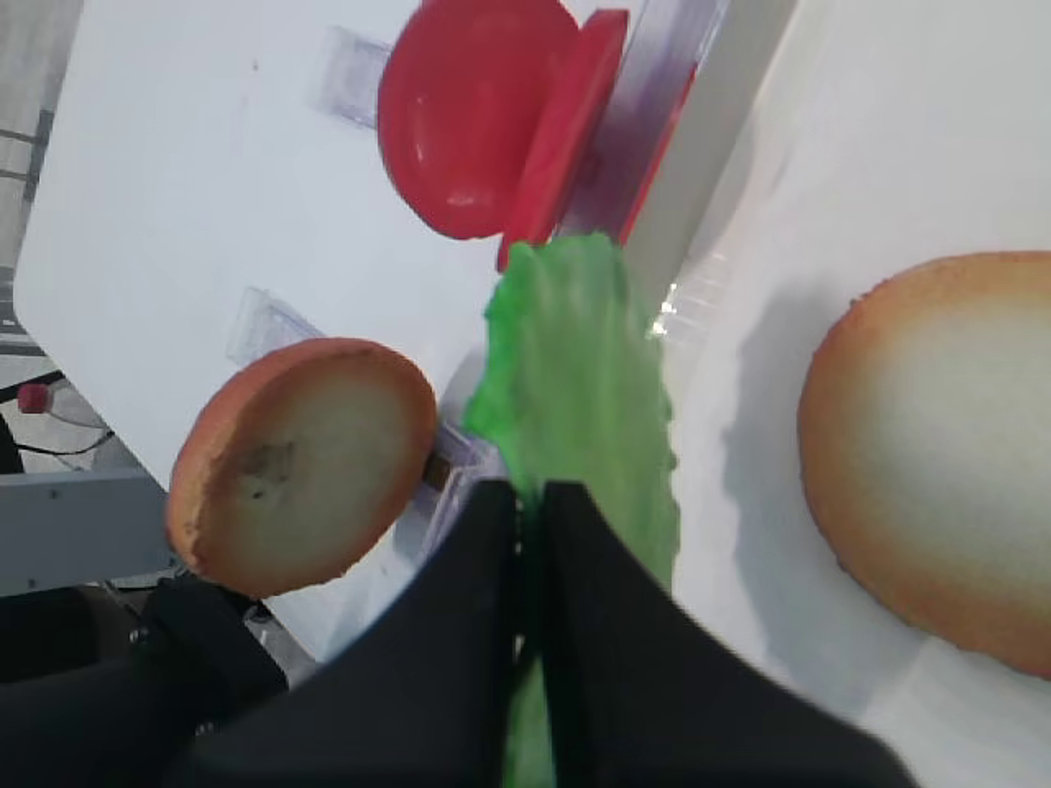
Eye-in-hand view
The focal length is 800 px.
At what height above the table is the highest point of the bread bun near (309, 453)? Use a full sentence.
Measured up from the table, the highest point of the bread bun near (309, 453) is at 0.101 m.

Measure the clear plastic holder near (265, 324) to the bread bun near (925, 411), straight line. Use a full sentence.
The vector from the clear plastic holder near (265, 324) to the bread bun near (925, 411) has a length of 0.296 m.

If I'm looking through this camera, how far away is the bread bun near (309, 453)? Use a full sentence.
In this image, the depth of the bread bun near (309, 453) is roughly 0.259 m.

